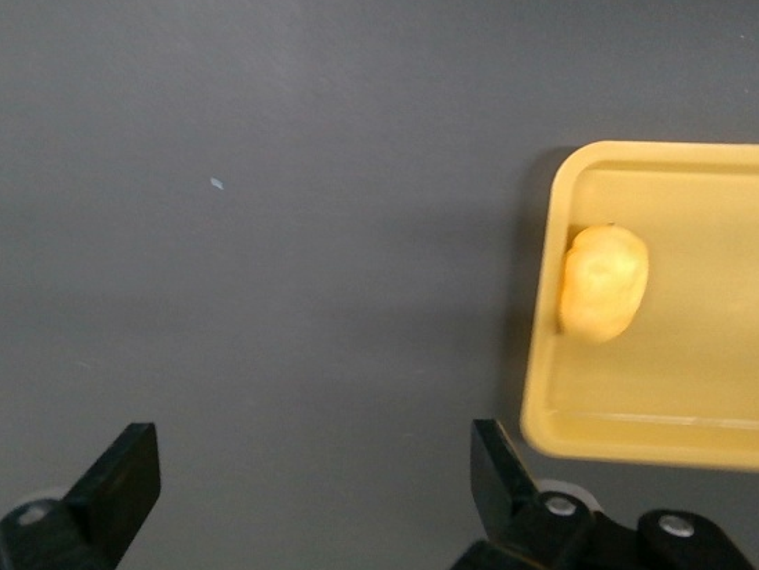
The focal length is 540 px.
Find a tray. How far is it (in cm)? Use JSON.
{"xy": [678, 435], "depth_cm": 45.4}
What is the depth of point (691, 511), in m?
0.49
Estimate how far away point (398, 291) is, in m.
0.46
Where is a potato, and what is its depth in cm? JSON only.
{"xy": [604, 281], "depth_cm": 38.8}
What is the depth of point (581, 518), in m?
0.10
